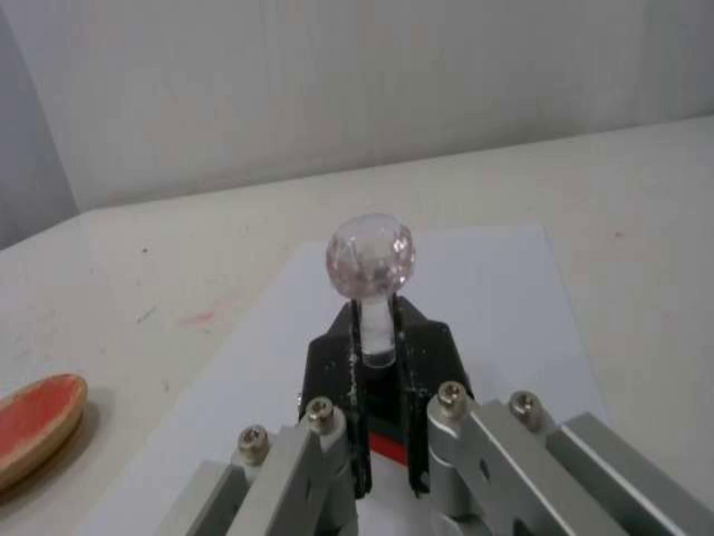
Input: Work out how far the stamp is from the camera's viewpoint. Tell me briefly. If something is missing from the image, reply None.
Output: That's 11.7 cm.
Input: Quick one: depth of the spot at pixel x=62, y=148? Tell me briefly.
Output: Around 66.4 cm.
